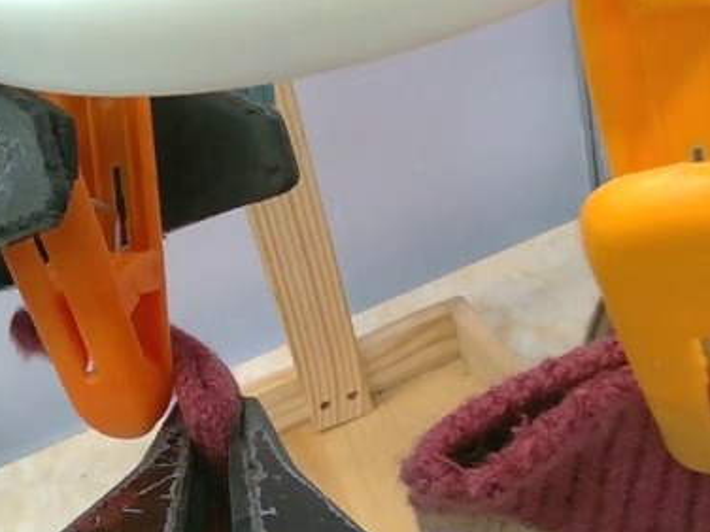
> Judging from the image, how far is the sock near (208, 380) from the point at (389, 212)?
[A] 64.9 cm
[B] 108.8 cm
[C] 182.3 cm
A
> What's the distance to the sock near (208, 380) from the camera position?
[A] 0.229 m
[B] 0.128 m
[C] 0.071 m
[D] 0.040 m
B
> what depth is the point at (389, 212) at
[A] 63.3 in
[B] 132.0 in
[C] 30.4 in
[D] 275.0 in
C
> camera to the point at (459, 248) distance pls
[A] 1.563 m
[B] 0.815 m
B
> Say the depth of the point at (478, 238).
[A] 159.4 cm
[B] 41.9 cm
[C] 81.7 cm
C
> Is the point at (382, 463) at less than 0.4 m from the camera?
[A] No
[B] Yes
A
